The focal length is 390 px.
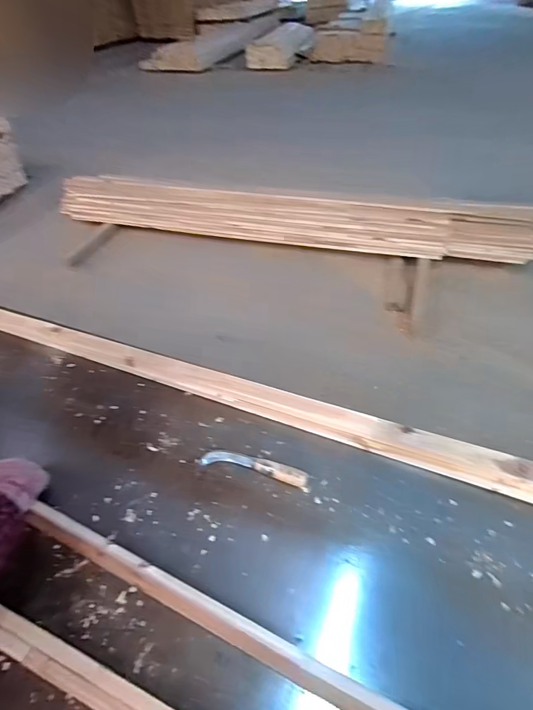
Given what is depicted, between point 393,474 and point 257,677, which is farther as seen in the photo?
point 393,474

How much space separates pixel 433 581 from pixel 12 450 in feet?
2.46

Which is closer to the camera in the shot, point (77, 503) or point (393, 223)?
point (77, 503)

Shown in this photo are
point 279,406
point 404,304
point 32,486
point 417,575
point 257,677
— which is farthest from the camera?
point 404,304

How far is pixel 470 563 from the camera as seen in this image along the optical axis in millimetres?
553

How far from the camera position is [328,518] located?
60.8cm

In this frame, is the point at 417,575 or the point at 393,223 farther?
the point at 393,223

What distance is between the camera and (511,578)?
0.54 meters

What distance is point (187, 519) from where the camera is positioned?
0.61m

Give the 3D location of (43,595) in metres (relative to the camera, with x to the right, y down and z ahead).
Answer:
(-0.307, 0.331, 0.536)

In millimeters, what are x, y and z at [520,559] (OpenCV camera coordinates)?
(361, 292, 553)

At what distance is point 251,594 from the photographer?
0.54 m

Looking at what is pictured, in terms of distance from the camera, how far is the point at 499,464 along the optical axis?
2.025ft

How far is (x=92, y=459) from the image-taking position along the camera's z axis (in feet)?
2.29

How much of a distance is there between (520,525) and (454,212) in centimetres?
225.6

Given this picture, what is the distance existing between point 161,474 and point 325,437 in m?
0.29

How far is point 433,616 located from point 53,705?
479 millimetres

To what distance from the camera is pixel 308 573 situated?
0.56m

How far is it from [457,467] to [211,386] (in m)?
0.46

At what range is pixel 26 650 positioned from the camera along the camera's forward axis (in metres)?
0.46

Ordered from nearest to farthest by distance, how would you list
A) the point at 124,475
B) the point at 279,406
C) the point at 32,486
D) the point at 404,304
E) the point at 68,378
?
the point at 32,486, the point at 124,475, the point at 279,406, the point at 68,378, the point at 404,304

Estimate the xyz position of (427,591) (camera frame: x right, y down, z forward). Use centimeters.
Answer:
(21.9, 32.3, 53.0)

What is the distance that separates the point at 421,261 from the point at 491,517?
6.227 feet
